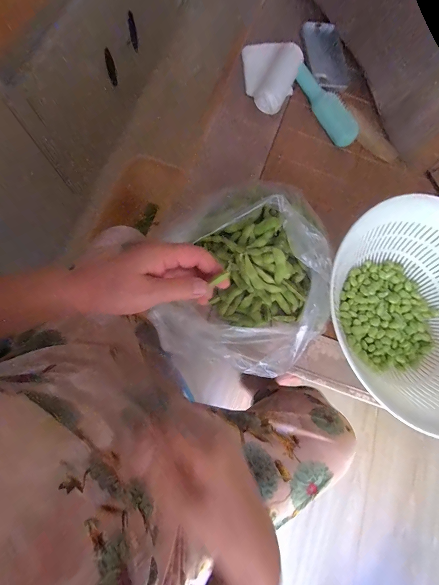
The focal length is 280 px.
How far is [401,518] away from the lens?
2.749ft

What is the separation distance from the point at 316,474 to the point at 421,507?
766 millimetres

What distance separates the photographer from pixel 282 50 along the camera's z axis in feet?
1.545

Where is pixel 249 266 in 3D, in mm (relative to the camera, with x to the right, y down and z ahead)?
(38, -34, 359)

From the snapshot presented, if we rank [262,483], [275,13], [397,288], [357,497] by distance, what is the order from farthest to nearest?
[357,497] > [275,13] > [397,288] > [262,483]

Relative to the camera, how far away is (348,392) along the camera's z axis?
397mm

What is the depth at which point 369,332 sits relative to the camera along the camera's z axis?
0.390 meters

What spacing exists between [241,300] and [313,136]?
13.65 inches

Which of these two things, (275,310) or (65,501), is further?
(275,310)

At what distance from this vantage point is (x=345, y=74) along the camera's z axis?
552 millimetres

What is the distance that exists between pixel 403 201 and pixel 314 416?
32.8cm

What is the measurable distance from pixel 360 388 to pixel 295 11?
0.690 metres

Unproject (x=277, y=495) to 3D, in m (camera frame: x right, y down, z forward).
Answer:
(0.077, 0.271, 0.371)

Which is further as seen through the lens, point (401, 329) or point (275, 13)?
point (275, 13)

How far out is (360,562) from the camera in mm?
779

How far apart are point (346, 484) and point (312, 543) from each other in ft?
0.614

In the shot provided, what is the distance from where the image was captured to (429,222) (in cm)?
38.4

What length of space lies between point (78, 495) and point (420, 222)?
49.7 centimetres

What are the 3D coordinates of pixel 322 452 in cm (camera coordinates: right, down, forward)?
(14.4, 22.3, 38.8)

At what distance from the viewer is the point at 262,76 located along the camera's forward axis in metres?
0.488

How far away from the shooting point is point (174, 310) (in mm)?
372

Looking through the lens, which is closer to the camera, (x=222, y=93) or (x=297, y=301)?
(x=297, y=301)

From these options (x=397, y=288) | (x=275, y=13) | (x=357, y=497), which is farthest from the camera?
(x=357, y=497)
